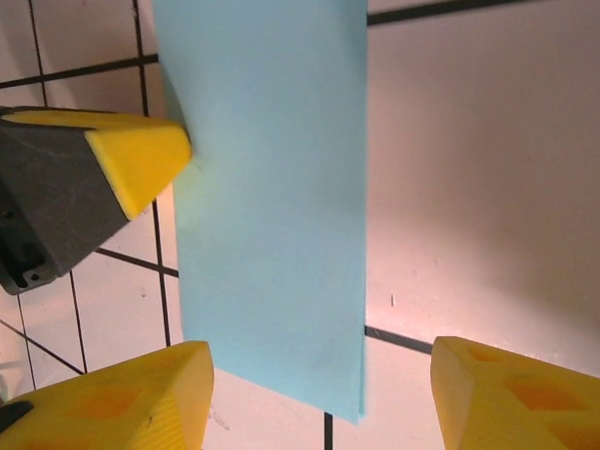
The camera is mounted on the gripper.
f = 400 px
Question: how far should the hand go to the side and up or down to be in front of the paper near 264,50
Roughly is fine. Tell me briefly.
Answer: About 2 centimeters to the left and 6 centimeters up.

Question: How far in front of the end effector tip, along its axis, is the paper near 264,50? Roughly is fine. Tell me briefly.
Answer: Still 8 centimeters.

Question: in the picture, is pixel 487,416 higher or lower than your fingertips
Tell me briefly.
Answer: In the picture, pixel 487,416 appears lower than the fingertips.

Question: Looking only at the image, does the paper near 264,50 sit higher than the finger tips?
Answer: Yes.

